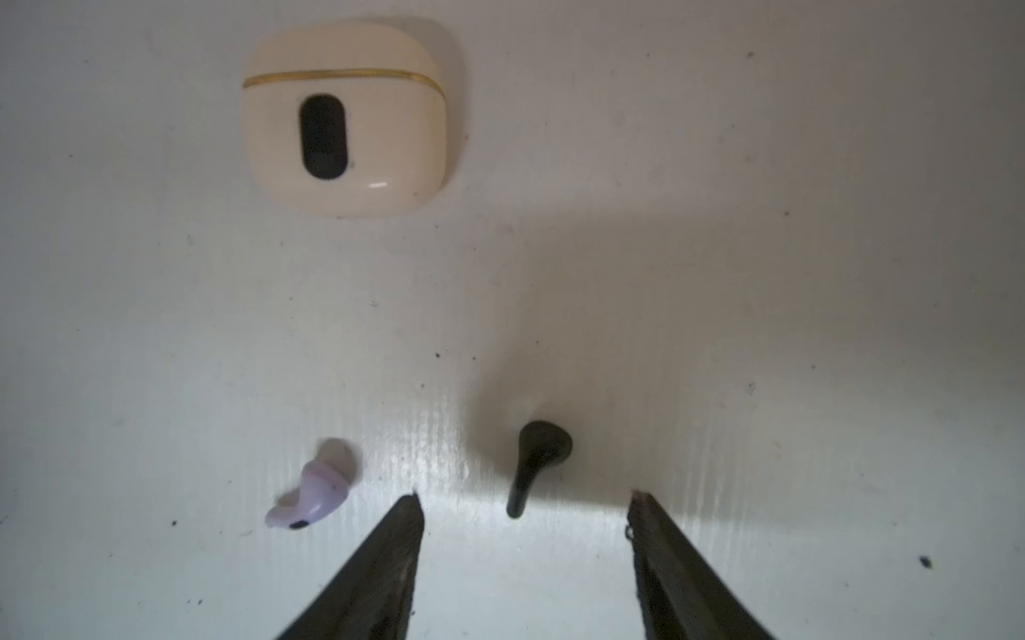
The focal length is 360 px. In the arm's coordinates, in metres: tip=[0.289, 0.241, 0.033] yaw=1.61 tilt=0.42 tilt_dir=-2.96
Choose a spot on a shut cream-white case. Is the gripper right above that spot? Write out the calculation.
Shut cream-white case: pixel (343, 118)
Going straight down, the gripper lands at: (524, 479)
Offset right in the picture ≈ -0.042 m
Offset up in the picture ≈ 0.095 m
Picture right, in the arm's axes = (cos(yaw), sin(yaw)) = (cos(1.61), sin(1.61)) = (-0.039, 0.999)
Picture up, in the arm's axes = (-sin(yaw), cos(yaw)) = (-0.999, -0.039)
Move = offset right · picture right + offset up · picture up = -0.042 · (-0.039, 0.999) + 0.095 · (-0.999, -0.039) = (-0.093, -0.046) m
New position = tip + move = (0.289, 0.241) + (-0.093, -0.046) = (0.196, 0.195) m
Length of the move = √((-0.093)² + (-0.046)²) = 0.104 m
Lined up (within 0.02 m)? 0.104 ≥ 0.02, so no
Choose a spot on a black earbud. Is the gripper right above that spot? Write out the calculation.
Black earbud: pixel (535, 460)
Going straight down, the gripper lands at: (524, 479)
Offset right in the picture ≈ 0.003 m
Offset up in the picture ≈ 0.006 m
Picture right, in the arm's axes = (cos(yaw), sin(yaw)) = (cos(1.61), sin(1.61)) = (-0.039, 0.999)
Picture up, in the arm's axes = (-sin(yaw), cos(yaw)) = (-0.999, -0.039)
Move = offset right · picture right + offset up · picture up = 0.003 · (-0.039, 0.999) + 0.006 · (-0.999, -0.039) = (-0.006, 0.003) m
New position = tip + move = (0.289, 0.241) + (-0.006, 0.003) = (0.283, 0.244) m
Length of the move = √((-0.006)² + 0.003²) = 0.007 m
Lined up (within 0.02 m)? 0.007 < 0.02, so yes
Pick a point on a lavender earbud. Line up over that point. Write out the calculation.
Lavender earbud: pixel (313, 486)
Going straight down, the gripper lands at: (524, 479)
Offset right in the picture ≈ -0.064 m
Offset up in the picture ≈ -0.001 m
Picture right, in the arm's axes = (cos(yaw), sin(yaw)) = (cos(1.61), sin(1.61)) = (-0.039, 0.999)
Picture up, in the arm's axes = (-sin(yaw), cos(yaw)) = (-0.999, -0.039)
Move = offset right · picture right + offset up · picture up = -0.064 · (-0.039, 0.999) + (-0.001) · (-0.999, -0.039) = (0.003, -0.064) m
New position = tip + move = (0.289, 0.241) + (0.003, -0.064) = (0.292, 0.177) m
Length of the move = √(0.003² + (-0.064)²) = 0.064 m
Already lined up (within 0.02 m)? 0.064 ≥ 0.02, so no
